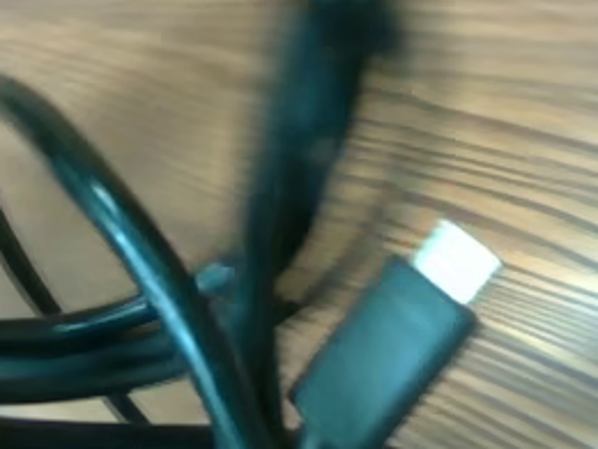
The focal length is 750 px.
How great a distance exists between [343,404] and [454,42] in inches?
7.64

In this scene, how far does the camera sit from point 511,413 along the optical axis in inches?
7.84

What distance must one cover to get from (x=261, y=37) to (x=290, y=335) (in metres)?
0.13

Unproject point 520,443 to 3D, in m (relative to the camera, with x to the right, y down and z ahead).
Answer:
(0.059, 0.058, 0.195)

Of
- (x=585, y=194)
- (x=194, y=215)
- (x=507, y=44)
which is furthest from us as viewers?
(x=194, y=215)

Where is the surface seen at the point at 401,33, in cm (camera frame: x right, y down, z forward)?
(3.6, -6.7, 26.8)

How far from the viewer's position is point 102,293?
30.1cm

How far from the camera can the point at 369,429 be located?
0.08 m

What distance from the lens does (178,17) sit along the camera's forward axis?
340 mm

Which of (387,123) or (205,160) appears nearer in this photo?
(387,123)

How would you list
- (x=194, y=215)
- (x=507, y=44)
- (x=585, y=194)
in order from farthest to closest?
(x=194, y=215)
(x=507, y=44)
(x=585, y=194)

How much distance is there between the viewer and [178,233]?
0.956 feet

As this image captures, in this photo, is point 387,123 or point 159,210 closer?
point 387,123

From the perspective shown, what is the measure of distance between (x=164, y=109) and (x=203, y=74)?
0.074ft

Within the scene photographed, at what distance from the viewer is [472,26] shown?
0.831 ft

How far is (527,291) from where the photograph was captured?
0.687 feet

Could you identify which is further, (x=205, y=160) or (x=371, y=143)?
(x=205, y=160)

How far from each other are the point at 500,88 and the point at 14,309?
0.22m

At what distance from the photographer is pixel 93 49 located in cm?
36.6

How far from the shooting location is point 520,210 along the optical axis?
0.721ft

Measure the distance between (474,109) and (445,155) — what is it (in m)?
0.02

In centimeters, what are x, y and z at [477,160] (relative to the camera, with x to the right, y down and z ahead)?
(5.5, -2.0, 23.3)

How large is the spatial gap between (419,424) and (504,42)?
0.409 feet
